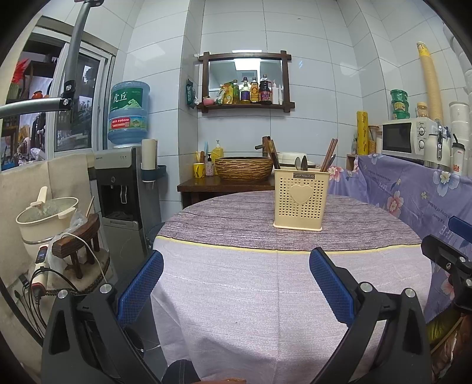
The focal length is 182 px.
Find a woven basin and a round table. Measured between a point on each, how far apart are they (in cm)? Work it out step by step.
Woven basin: pixel (243, 168), depth ~ 102.8 cm
Round table: pixel (236, 280), depth ~ 27.5 cm
Gap in the image plane ~ 30.8 cm
Depth gap = 102.8 - 27.5 = 75.3 cm
Distance = sqrt(gap in the image plane**2 + depth gap**2) = sqrt(30.8**2 + 75.3**2) = 81.4 cm
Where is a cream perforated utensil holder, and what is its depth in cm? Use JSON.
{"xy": [301, 201], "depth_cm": 42.8}
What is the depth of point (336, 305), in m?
0.07
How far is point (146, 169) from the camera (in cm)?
88.2
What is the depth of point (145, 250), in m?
0.96
